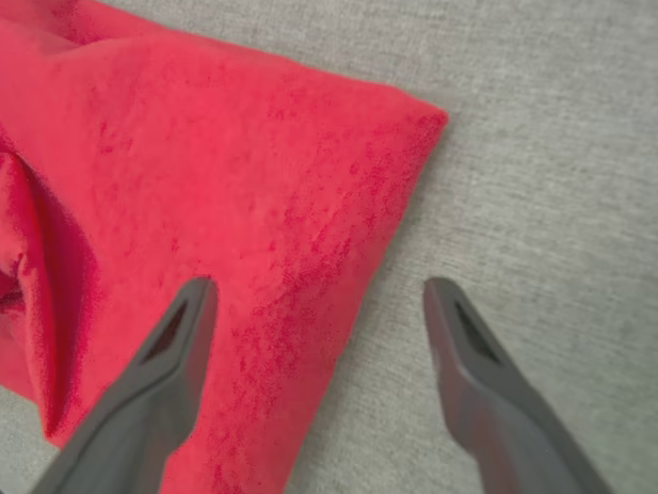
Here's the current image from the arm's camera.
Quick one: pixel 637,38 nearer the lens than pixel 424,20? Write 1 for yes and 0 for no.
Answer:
1
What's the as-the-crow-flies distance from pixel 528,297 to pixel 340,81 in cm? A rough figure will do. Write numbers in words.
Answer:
eight centimetres
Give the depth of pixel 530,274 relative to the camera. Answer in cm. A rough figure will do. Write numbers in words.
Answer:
fourteen centimetres
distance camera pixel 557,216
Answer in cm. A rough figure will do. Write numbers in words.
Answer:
fourteen centimetres
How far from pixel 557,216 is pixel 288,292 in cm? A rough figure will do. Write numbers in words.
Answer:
seven centimetres
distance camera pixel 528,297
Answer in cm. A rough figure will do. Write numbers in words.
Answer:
fourteen centimetres
